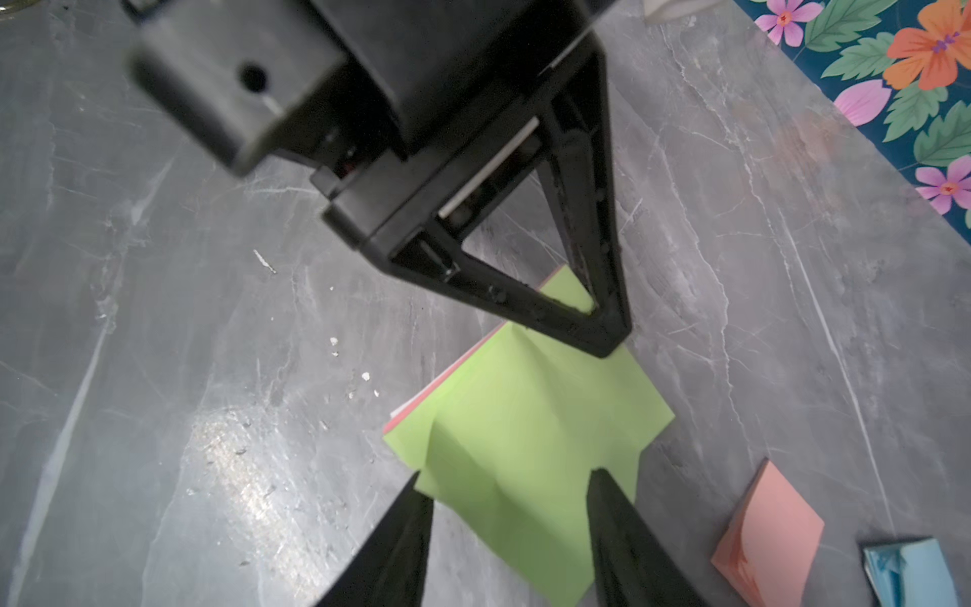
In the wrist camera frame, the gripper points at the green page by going up.
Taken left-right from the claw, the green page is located 1.2 centimeters right.
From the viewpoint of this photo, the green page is 10.6 centimeters away.
